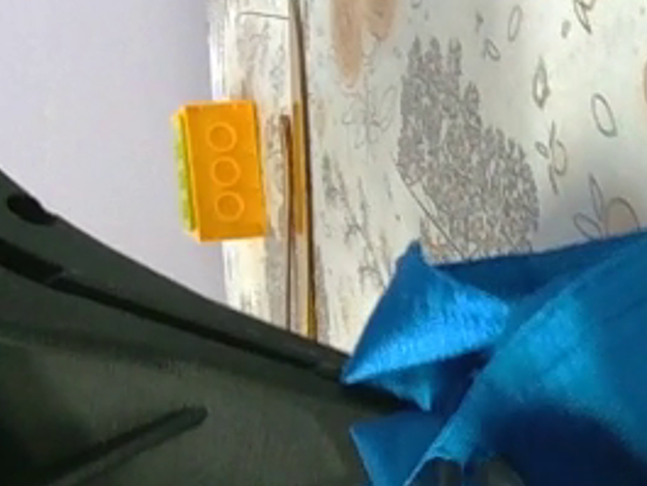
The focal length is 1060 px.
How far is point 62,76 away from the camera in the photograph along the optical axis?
2.360 feet

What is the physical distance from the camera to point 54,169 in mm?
734

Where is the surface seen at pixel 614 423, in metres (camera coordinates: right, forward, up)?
(0.033, 0.117, -0.021)

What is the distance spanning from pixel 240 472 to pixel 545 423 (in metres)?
0.07

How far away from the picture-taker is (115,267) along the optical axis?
0.19 meters

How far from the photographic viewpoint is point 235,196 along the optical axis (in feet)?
1.67

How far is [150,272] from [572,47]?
0.08 metres

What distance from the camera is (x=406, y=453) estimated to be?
0.535 ft

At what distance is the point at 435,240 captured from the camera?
0.809 ft

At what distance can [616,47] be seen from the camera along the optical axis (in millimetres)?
152

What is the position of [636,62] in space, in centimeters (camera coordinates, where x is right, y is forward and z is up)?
(4.4, 14.7, 2.5)

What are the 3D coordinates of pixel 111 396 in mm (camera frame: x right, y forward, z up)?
(-34, 179, -26)

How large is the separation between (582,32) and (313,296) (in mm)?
251

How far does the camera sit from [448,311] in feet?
0.50

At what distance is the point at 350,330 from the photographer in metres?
0.35
